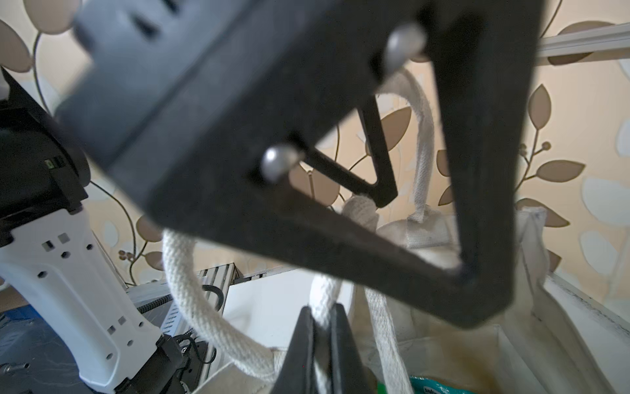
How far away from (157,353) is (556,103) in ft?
2.564

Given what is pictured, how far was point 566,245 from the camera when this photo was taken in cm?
46.1

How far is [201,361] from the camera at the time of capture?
15.87 inches

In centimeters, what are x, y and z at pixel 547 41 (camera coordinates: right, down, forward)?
(43.0, -27.0, 42.2)

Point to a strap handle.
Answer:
(324, 290)

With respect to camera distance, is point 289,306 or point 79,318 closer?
point 79,318

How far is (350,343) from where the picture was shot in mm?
67

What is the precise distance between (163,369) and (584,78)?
2.597 ft

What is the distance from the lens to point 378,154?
138 millimetres

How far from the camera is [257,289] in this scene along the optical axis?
1.787 ft

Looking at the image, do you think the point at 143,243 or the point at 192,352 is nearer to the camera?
the point at 192,352

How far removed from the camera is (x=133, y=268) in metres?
0.590

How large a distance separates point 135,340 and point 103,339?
0.113 ft

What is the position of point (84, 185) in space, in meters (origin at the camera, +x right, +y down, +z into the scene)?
(-0.243, -0.006, 0.224)

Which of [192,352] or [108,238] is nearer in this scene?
[192,352]

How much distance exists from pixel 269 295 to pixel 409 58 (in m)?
0.562

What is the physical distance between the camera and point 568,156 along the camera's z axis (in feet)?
1.416

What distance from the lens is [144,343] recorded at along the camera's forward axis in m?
0.272
